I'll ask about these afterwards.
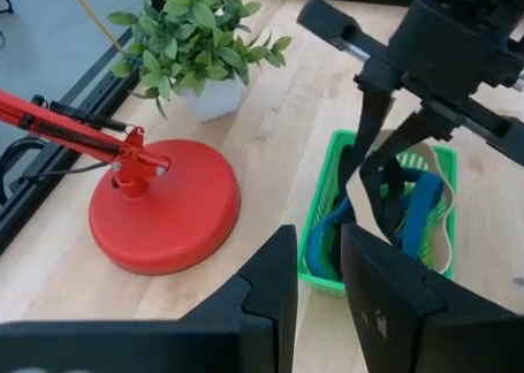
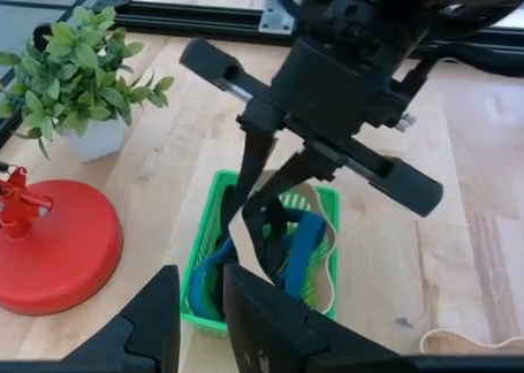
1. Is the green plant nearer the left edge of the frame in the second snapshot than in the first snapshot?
yes
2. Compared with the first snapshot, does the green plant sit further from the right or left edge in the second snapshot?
right
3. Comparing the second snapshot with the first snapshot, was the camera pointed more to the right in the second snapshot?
yes
